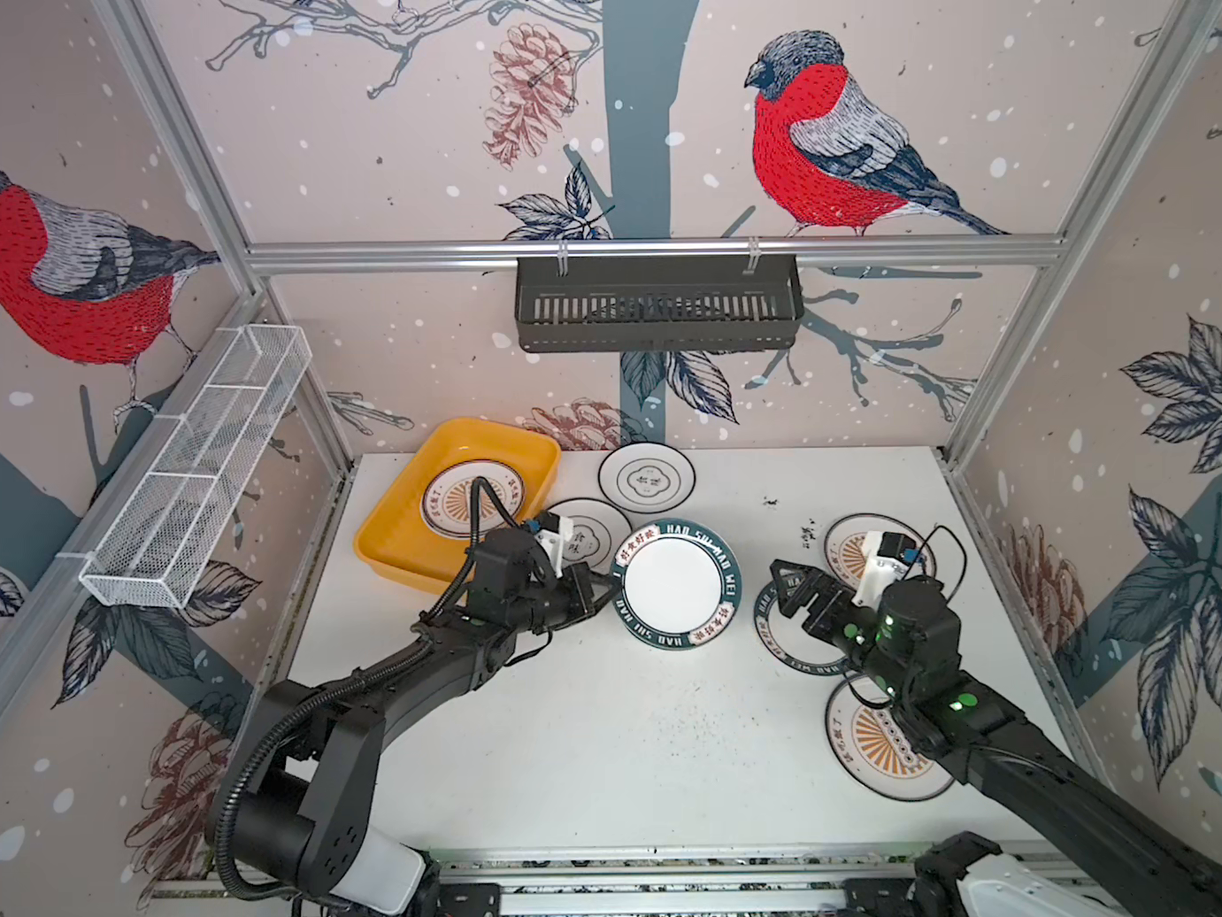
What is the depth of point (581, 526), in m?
1.122
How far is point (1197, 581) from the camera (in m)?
0.733
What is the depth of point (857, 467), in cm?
121.0
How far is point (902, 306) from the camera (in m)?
1.042
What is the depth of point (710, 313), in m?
1.068
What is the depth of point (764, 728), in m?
0.898
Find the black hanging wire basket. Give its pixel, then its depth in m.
(753, 303), 0.950 m
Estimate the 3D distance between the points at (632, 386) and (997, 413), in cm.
65.7
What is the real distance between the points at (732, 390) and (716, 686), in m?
0.534
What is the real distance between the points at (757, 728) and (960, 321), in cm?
73.2
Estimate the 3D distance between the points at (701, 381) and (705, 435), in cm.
12.3
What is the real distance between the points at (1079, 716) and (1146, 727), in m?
0.129
